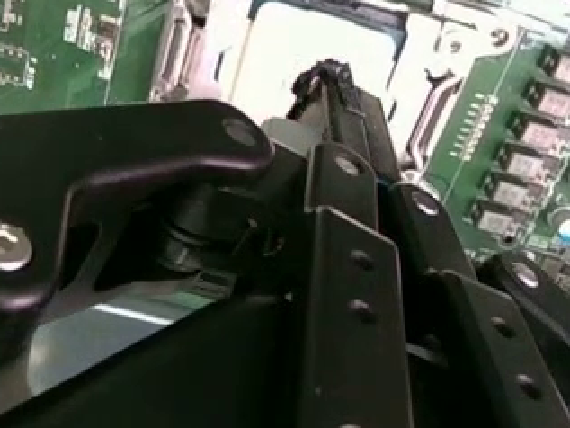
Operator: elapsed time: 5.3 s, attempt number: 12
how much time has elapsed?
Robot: 5.3 s
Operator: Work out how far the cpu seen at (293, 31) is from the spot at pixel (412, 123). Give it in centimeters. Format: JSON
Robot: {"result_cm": 4.4}
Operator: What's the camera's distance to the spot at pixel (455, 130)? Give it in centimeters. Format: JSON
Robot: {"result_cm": 21.2}
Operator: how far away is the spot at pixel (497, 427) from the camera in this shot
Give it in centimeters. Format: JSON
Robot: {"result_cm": 7.8}
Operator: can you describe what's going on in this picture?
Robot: a black mechanical gripper with several jointed links is reaching down over a circuit board. its tip is over a bright, pale square part held in a metal frame, and there are rows of small electronic components off to the right.
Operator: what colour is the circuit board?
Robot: the circuit board is green.
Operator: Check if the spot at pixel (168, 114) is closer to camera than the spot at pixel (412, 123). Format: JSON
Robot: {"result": true}
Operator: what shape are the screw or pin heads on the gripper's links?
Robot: round
